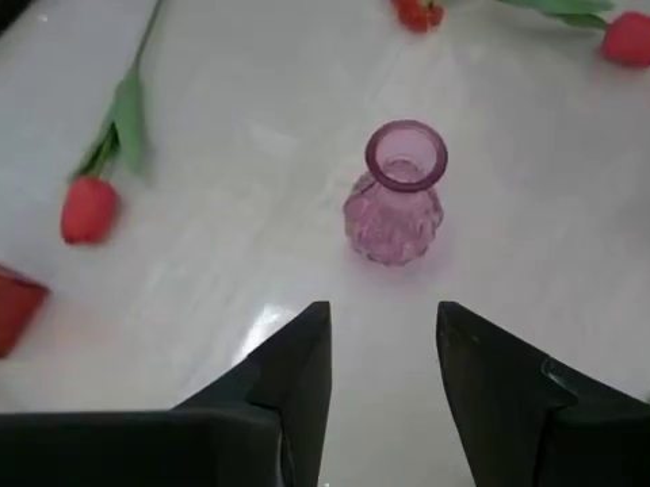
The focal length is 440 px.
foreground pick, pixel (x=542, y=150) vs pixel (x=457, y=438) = pixel (x=457, y=438)
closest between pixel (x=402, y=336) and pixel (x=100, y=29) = pixel (x=402, y=336)
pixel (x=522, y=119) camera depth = 33.2 centimetres
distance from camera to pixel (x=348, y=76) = 35.1 centimetres
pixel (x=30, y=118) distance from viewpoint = 35.0 centimetres
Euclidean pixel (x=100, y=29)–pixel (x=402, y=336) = 35.2 centimetres
